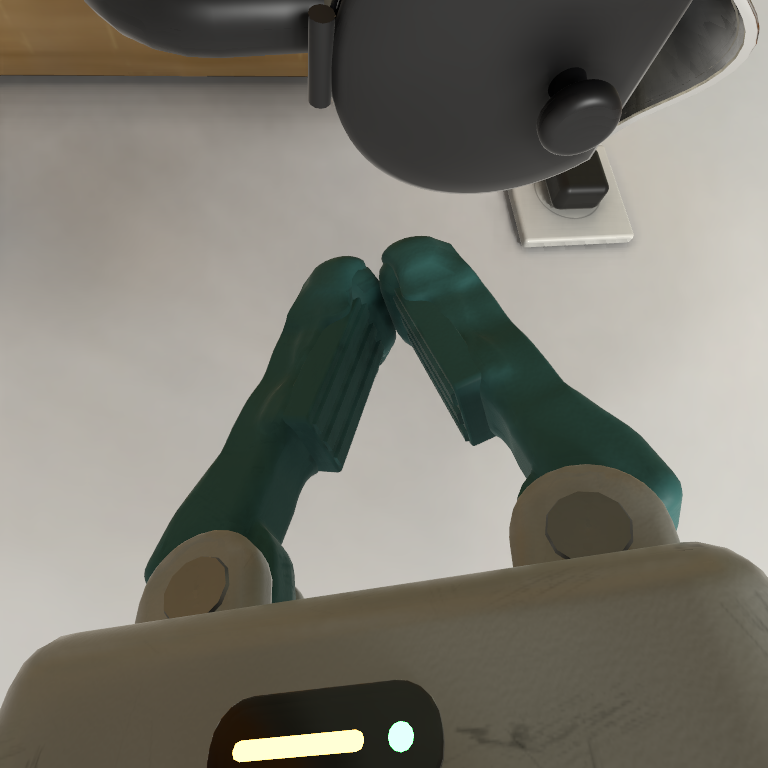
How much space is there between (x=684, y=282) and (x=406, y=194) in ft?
0.687

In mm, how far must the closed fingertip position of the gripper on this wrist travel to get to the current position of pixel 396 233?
279

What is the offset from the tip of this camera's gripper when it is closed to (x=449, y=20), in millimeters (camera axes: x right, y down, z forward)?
(17, -75, 27)

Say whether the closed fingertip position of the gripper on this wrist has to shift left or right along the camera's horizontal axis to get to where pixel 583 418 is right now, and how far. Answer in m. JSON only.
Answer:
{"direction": "right", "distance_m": 0.026}

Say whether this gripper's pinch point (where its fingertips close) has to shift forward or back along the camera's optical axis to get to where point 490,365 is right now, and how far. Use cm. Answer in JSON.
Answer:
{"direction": "back", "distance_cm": 3.6}

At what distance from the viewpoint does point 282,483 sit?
92 millimetres

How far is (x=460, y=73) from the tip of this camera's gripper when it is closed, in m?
0.084

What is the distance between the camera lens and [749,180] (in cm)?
44.7

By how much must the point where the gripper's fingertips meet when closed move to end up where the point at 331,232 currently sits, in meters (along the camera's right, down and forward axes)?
(-0.036, -0.082, 0.260)

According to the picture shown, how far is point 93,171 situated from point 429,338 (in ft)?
1.213

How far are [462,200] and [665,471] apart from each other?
36.6 centimetres

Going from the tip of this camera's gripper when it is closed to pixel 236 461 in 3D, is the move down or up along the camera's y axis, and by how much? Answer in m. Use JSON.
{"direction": "down", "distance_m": 0.033}

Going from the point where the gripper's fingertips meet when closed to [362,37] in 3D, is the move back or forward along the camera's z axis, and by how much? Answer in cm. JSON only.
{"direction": "forward", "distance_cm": 3.1}

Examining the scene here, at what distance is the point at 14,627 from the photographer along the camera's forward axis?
0.278 m

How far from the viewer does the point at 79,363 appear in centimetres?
32.8

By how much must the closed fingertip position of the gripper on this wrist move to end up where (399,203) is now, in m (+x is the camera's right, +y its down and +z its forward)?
(0.010, -0.106, 0.275)

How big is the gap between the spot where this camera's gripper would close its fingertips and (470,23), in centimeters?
8.3

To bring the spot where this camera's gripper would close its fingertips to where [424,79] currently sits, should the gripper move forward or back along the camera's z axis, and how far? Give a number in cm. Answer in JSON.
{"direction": "forward", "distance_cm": 4.3}

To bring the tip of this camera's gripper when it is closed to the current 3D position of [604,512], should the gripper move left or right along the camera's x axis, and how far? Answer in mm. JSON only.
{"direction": "right", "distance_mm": 24}

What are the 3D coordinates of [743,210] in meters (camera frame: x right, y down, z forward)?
(0.278, -0.134, 0.435)
